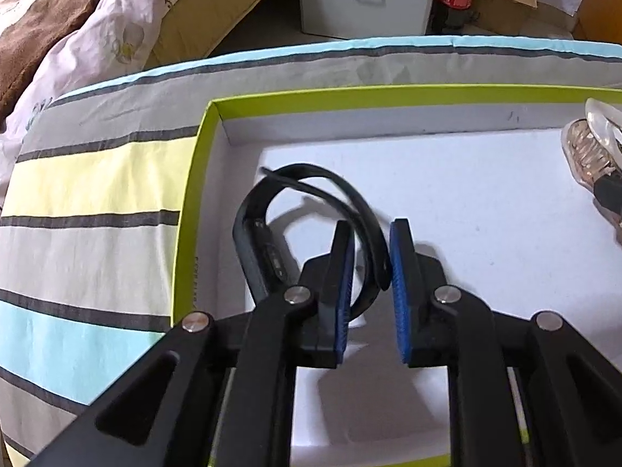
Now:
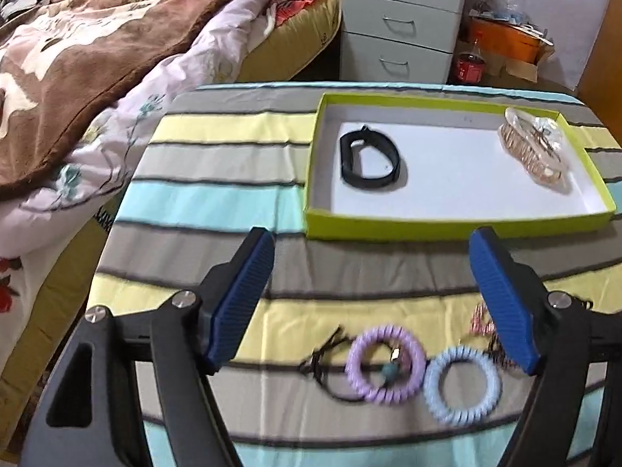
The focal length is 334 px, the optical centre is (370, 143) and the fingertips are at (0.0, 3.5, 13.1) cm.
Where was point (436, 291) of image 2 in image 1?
out of view
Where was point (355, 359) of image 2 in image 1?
out of view
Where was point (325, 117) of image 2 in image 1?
[222, 147]
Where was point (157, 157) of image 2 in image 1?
[6, 249]
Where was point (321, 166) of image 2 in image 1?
[220, 261]
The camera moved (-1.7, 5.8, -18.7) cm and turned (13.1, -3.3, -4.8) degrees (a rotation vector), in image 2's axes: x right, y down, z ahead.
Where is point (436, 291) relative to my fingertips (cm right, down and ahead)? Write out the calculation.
Same point in image 1: out of view, so can't triangulate
Depth ≈ 21.9 cm
Right of the camera ≈ 4.8 cm
Down from the camera ≈ 10.5 cm
From the fingertips = (right, down, depth) − fingertips = (4.8, 10.5, 21.9) − (0.0, 3.5, 13.1) = (4.8, 7.0, 8.8) cm
Between the fingers? no
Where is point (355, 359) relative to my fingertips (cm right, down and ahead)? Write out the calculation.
Same point in image 1: out of view, so can't triangulate
Depth ≈ 17.1 cm
Right of the camera ≈ -0.9 cm
Down from the camera ≈ 13.0 cm
From the fingertips = (right, down, depth) − fingertips = (-0.9, 13.0, 17.1) − (0.0, 3.5, 13.1) = (-0.9, 9.5, 4.0) cm
Between the fingers? no
